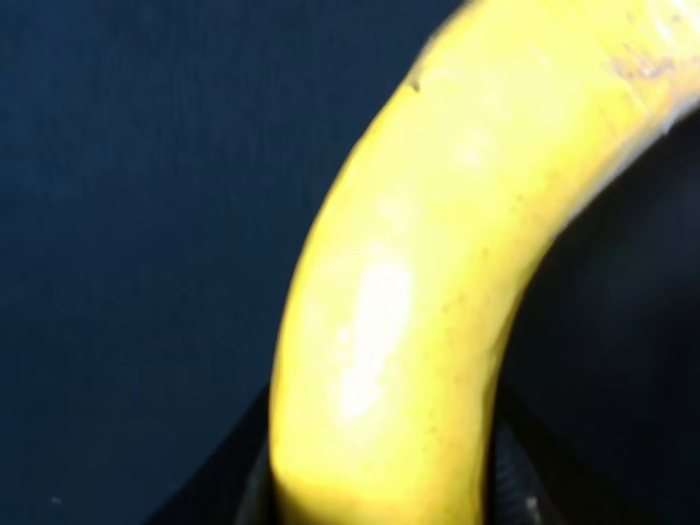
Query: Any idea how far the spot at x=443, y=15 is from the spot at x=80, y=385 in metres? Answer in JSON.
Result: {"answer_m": 0.149}
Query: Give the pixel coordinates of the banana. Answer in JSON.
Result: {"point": [405, 295]}
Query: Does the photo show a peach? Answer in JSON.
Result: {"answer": false}
